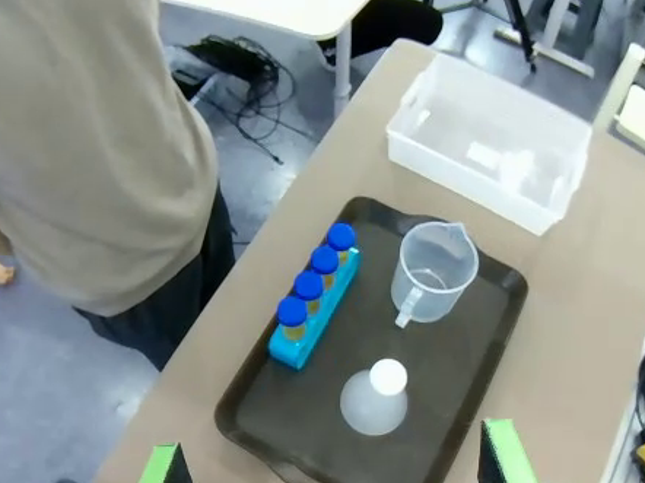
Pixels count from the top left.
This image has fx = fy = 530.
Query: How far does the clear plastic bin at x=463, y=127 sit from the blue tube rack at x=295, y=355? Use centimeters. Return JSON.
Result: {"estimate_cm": 49.5}
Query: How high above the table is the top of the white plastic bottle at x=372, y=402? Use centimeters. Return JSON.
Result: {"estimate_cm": 15.0}
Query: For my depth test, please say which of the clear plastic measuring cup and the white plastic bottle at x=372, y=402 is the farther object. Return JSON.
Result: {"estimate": "clear plastic measuring cup"}
